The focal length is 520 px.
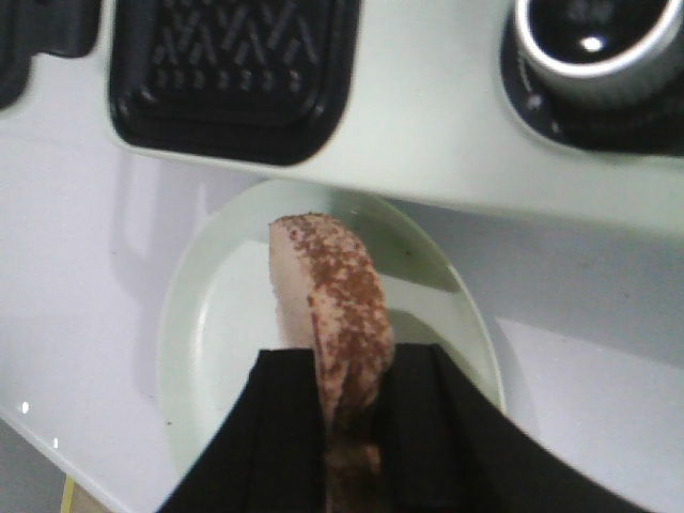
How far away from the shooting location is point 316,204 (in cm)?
22.8

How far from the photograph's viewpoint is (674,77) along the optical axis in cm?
11.2

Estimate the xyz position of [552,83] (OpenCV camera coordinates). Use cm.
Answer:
(4.8, -3.6, 12.0)

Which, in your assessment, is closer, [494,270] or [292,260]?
[292,260]

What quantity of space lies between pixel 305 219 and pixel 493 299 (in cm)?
9.3

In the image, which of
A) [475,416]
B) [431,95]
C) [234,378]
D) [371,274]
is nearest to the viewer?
[475,416]

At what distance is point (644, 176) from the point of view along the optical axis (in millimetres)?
118

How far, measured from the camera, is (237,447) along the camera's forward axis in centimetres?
8.6

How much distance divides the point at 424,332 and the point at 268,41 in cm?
12.3

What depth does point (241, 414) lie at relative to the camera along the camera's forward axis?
9.5 centimetres

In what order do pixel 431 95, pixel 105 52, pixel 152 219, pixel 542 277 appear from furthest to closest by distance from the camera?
pixel 152 219, pixel 105 52, pixel 542 277, pixel 431 95

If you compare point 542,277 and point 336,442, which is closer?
point 336,442

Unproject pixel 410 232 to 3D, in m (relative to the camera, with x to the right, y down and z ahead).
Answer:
(0.027, -0.004, 0.197)

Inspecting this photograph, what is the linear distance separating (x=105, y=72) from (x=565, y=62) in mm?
209

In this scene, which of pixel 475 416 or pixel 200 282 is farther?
pixel 200 282

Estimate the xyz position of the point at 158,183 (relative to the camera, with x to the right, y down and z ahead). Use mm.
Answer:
(-108, -36, 315)

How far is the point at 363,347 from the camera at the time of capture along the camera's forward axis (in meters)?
0.102

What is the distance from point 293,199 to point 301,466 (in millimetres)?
161

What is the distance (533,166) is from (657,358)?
0.084 m

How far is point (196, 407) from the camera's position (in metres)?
0.277

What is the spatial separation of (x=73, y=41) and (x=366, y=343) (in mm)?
219

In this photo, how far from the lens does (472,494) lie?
79mm

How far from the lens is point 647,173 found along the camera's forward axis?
0.117 m
